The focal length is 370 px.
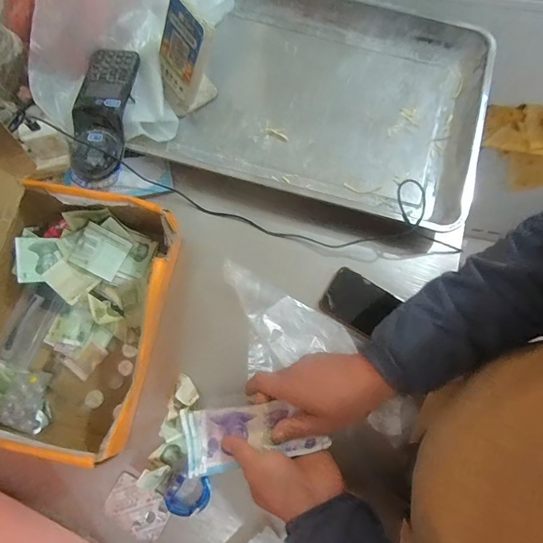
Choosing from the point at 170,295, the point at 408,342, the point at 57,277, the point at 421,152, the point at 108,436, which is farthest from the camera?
the point at 421,152

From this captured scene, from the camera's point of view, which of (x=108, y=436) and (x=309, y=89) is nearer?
(x=108, y=436)

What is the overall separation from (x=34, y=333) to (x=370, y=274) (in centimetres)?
50.9

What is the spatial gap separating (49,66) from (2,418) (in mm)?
513

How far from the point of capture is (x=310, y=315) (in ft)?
1.81

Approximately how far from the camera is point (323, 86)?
654 mm

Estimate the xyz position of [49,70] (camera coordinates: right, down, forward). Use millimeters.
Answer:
(-343, -311, 551)

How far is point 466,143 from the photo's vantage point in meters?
0.64

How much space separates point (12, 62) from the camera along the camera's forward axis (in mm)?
552

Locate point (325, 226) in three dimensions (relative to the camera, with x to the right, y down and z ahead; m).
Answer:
(0.088, -0.074, 0.608)

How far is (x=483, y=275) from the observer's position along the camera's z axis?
0.35 m

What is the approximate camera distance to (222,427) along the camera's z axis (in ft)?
1.32

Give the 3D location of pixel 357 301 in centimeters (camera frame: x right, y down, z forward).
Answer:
(14.4, 5.0, 62.7)

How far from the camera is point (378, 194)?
605 millimetres

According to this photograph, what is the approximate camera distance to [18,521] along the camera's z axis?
0.44 meters

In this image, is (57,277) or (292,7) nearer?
(57,277)

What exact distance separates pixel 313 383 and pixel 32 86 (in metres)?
0.59

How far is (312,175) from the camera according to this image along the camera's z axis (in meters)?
0.61

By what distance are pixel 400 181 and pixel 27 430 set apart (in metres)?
0.65

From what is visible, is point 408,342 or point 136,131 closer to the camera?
point 408,342

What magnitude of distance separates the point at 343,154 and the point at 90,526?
2.132 feet

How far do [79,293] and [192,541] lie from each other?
14.23 inches

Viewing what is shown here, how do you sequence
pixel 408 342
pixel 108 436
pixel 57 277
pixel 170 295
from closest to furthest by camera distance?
pixel 408 342 → pixel 108 436 → pixel 57 277 → pixel 170 295
